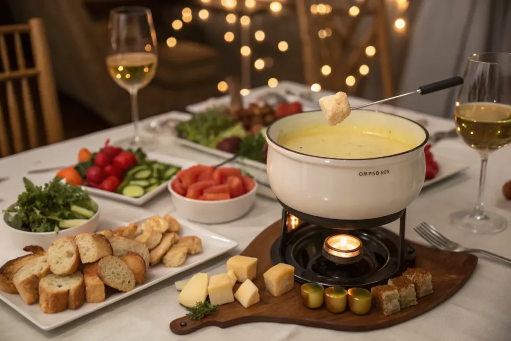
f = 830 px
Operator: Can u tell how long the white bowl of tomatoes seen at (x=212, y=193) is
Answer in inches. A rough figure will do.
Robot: 4 inches
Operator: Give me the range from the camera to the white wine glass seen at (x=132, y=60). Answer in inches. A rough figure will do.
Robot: 55 inches
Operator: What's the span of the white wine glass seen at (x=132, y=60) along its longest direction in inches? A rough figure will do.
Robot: 9 inches
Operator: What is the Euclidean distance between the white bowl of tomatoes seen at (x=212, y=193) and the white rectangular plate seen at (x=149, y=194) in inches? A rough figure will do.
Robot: 4 inches
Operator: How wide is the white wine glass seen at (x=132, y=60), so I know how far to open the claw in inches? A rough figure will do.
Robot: 3 inches
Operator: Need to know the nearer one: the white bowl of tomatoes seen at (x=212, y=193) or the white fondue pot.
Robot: The white fondue pot
